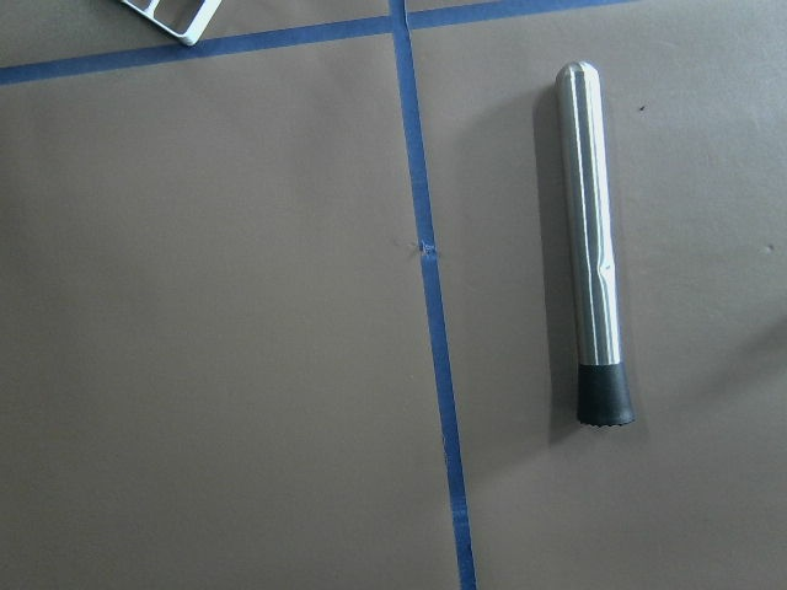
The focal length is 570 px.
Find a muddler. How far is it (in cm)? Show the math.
Location: (594, 295)
Opposite edges: (570, 64), (606, 426)
Size in the image = √((606 - 570)² + (426 - 64)²) = 364 px
Real size ≈ 20.8 cm
Depth = focal length × real size / size in the image = 570 × 20.8 / 364 = 32.6 cm
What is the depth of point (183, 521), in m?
0.36
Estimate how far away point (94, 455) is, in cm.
35.4
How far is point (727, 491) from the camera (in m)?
0.36
